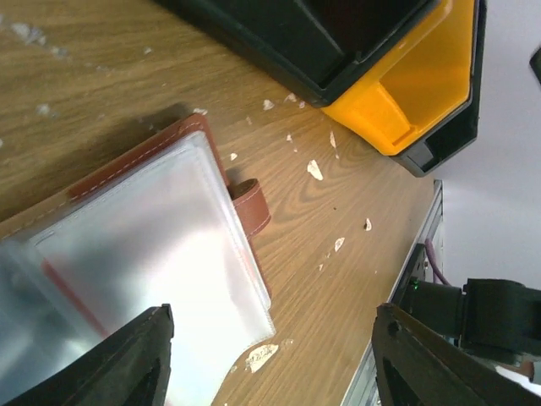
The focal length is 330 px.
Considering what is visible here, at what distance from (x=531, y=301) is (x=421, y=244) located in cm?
16.7

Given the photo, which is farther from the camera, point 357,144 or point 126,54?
point 357,144

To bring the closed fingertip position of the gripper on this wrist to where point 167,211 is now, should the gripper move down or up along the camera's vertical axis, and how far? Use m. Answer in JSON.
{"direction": "up", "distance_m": 0.032}

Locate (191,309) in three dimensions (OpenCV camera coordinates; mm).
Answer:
(-29, 38, 122)

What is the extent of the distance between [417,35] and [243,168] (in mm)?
98

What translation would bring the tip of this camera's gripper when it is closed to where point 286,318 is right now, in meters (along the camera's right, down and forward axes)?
(0.010, 0.034, 0.108)

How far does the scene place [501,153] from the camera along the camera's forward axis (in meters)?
0.559

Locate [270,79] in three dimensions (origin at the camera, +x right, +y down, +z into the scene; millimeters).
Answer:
(1, -67, 173)

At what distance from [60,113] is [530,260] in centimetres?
77.2

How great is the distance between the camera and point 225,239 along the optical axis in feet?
0.432

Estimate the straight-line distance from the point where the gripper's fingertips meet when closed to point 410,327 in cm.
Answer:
3.8

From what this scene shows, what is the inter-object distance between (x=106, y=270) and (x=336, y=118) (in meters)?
0.136

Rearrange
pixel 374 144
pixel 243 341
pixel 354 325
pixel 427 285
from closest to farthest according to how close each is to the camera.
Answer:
pixel 243 341, pixel 374 144, pixel 354 325, pixel 427 285

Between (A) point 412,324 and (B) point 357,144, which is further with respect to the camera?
(B) point 357,144

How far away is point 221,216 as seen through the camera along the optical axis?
0.420 ft

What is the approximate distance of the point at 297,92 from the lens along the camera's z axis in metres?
0.146

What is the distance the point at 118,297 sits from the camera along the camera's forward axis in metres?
0.098

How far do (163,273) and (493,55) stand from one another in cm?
60.1

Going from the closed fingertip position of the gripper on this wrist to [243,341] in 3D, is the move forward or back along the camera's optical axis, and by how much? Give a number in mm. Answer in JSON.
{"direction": "forward", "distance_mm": 54}

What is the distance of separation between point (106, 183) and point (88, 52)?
0.040 meters

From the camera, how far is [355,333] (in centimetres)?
30.6

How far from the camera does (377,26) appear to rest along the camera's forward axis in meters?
0.138

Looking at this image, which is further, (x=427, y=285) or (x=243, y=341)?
(x=427, y=285)

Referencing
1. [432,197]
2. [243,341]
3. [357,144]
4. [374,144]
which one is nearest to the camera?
[243,341]

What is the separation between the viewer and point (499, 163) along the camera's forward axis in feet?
1.863

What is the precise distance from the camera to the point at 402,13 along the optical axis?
0.440 ft

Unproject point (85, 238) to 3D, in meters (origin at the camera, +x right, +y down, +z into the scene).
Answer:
(-0.050, 0.009, 0.089)
